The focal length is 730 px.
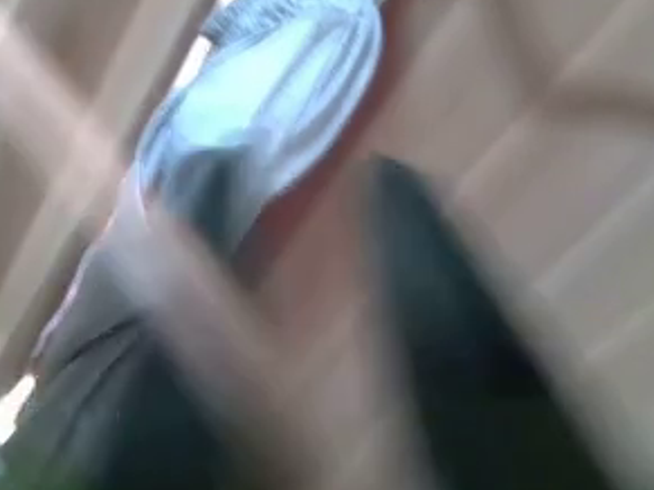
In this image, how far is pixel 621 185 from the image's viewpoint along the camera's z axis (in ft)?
2.078

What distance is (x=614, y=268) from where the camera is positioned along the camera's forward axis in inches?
26.51

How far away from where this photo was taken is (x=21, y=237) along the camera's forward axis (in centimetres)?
94.1

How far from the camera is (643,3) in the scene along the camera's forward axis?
55.5cm

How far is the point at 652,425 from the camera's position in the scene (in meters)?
0.743

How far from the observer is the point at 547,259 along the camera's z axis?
693 mm

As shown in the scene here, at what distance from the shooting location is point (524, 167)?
65.5cm

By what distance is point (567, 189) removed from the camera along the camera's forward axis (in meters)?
0.651

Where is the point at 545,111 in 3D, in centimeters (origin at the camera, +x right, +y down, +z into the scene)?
(18.1, -11.2, 62.2)

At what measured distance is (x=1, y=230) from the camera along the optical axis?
3.128ft
